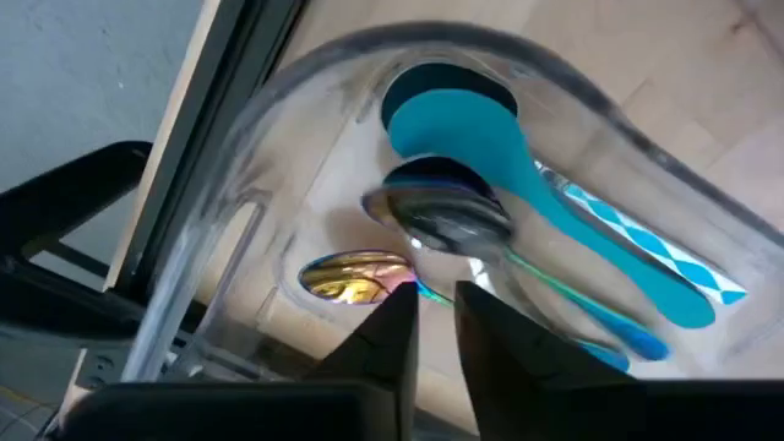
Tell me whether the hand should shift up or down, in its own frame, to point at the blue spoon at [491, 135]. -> up
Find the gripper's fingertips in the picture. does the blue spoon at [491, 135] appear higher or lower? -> higher
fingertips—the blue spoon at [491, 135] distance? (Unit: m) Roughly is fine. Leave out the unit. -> 0.06
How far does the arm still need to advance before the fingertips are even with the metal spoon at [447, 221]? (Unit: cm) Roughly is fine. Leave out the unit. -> 4
